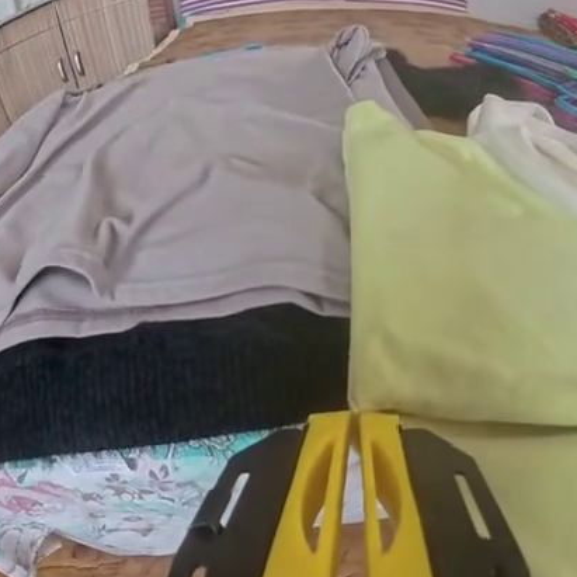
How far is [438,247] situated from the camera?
22.6 cm

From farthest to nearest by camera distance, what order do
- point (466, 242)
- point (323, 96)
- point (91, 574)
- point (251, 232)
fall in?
point (91, 574) → point (323, 96) → point (251, 232) → point (466, 242)

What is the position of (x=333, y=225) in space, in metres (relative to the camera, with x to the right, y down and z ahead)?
(0.028, -0.042, 0.262)

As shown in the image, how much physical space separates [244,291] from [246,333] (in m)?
0.026

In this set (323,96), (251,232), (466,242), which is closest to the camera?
(466,242)

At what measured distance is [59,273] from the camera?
0.263 metres

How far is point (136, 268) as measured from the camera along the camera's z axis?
27.4 centimetres

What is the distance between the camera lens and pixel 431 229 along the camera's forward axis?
0.776 feet

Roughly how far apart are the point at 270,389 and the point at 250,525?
6.17 inches

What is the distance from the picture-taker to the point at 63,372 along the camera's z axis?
249 millimetres

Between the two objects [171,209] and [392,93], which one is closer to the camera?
[171,209]

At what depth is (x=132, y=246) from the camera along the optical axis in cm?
28.0

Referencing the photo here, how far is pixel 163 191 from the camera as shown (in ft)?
1.071

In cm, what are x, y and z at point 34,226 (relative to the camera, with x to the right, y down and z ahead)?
(-23.4, -7.1, 34.0)

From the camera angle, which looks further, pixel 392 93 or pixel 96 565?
pixel 96 565

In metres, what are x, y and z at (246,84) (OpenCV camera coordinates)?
(-0.067, -0.292, 0.551)

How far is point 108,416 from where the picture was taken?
0.242 m

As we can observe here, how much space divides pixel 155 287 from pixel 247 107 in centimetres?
30.8

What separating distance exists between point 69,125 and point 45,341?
1.338 feet

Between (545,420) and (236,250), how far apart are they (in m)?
0.207

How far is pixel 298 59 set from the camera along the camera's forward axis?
59.4 cm

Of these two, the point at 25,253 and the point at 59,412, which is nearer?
the point at 59,412

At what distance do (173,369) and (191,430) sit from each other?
0.039 metres
